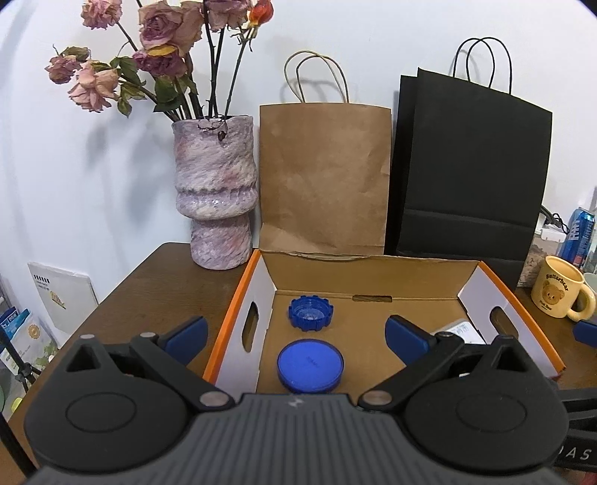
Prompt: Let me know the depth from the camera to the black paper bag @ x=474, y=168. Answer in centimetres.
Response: around 33 centimetres

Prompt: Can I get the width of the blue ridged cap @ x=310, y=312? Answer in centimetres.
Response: around 5 centimetres

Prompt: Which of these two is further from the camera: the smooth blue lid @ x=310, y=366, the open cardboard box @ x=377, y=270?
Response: the open cardboard box

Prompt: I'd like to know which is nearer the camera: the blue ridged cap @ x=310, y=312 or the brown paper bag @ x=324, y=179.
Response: the blue ridged cap

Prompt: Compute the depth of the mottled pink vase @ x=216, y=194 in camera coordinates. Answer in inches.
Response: around 15 inches

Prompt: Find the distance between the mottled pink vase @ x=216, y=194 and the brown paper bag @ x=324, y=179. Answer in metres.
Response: around 0.16 metres

